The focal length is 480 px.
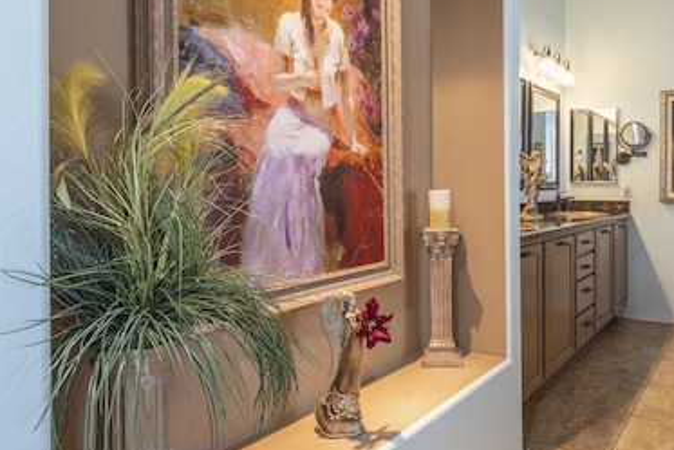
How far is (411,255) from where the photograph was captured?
1.99 metres

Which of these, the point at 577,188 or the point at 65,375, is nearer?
the point at 65,375

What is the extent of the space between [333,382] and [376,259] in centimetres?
50

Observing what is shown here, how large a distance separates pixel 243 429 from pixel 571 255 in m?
2.15

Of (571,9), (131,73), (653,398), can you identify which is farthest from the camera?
(571,9)

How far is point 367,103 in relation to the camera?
172 cm

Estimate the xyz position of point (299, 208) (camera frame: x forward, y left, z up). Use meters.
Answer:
(1.53, 0.10, 0.06)

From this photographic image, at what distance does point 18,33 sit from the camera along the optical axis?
74 cm

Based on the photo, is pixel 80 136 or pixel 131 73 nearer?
pixel 80 136

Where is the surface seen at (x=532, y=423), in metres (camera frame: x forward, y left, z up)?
(2.38, -1.01, -1.01)

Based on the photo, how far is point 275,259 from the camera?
1.47m

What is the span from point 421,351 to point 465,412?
1.49 ft

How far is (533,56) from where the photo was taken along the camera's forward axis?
3.46m

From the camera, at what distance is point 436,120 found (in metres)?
2.02

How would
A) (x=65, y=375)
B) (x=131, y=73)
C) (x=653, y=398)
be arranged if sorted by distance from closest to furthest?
(x=65, y=375) < (x=131, y=73) < (x=653, y=398)

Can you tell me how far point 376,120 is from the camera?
176cm

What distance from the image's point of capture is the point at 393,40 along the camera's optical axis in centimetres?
178

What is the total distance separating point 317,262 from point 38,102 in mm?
950

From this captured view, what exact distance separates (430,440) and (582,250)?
6.51 ft

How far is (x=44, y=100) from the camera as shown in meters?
0.77

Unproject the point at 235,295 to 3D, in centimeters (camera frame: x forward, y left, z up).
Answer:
(91, 17, -12)

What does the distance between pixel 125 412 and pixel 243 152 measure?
68 cm

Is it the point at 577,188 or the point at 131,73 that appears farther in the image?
the point at 577,188
